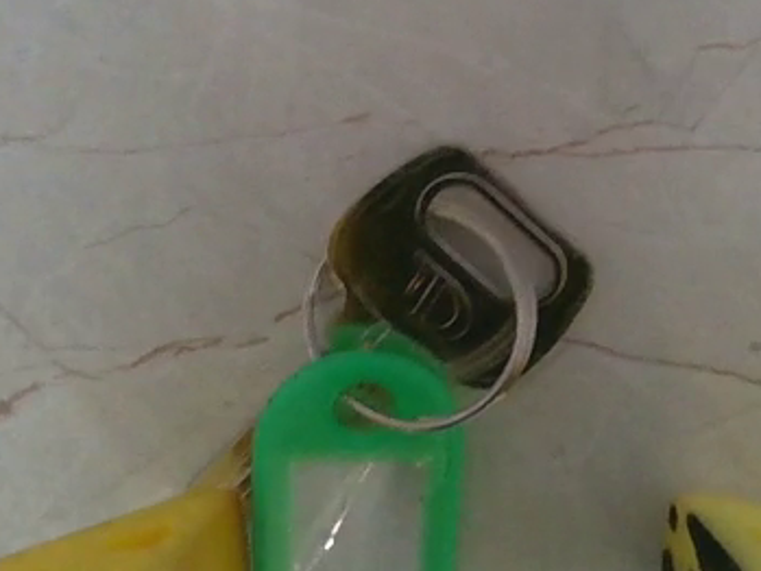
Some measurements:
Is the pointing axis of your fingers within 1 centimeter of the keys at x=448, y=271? nope
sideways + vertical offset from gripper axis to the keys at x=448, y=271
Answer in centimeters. left: 0.1 centimeters, up: 2.8 centimeters
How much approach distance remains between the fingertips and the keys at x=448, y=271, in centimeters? 0.8 centimeters
